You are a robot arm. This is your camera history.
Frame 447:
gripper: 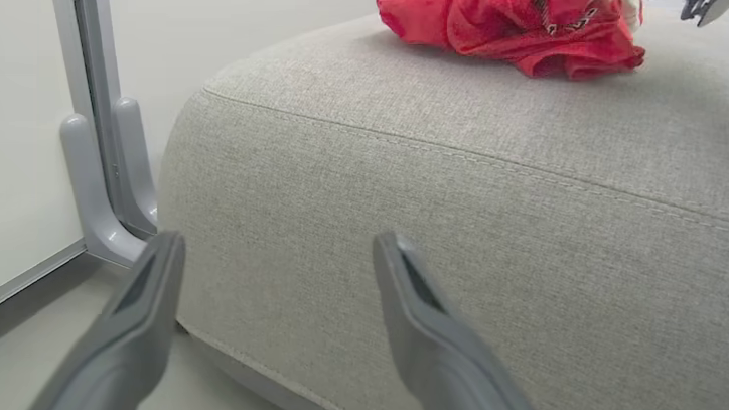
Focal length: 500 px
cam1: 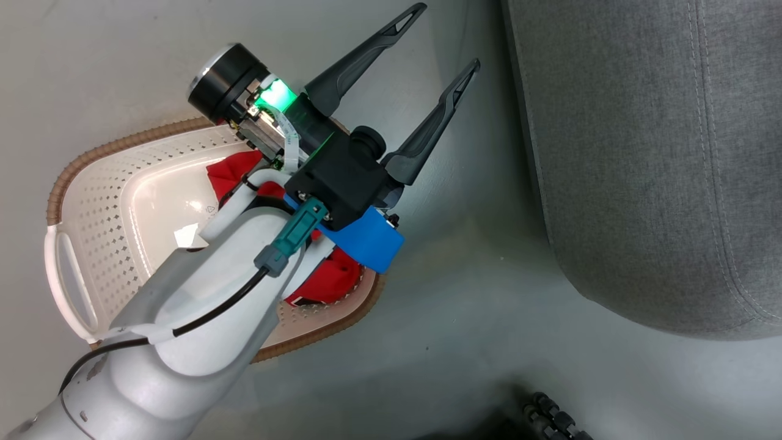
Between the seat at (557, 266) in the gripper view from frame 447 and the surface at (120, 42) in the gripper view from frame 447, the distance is 22.3 in.
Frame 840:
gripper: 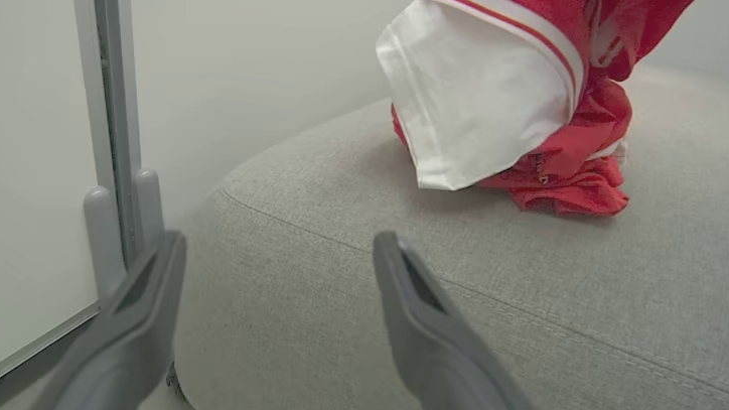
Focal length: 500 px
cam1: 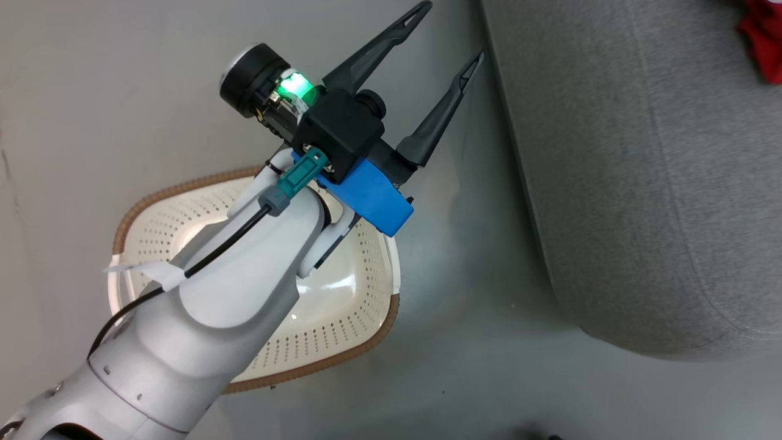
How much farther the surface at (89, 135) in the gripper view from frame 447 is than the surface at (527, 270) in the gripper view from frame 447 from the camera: 11.7 in.
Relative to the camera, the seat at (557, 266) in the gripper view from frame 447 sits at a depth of 10.5 in.
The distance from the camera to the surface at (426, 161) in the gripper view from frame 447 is 11.5 in.
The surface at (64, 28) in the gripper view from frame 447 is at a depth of 20.0 in.
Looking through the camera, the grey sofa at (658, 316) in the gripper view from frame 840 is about 11.5 in away.
